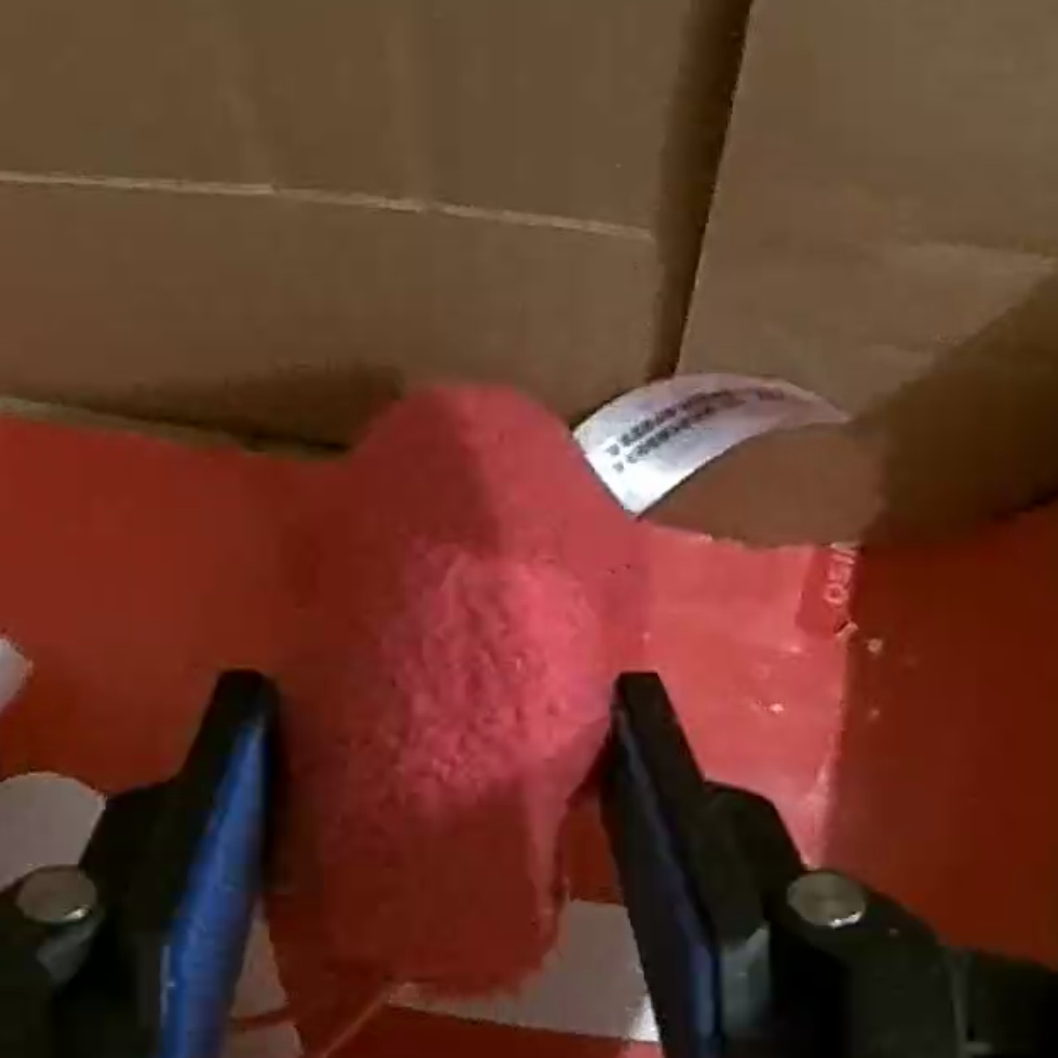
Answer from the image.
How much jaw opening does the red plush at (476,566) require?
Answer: 34 millimeters.
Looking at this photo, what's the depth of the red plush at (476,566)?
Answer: 110 millimeters.
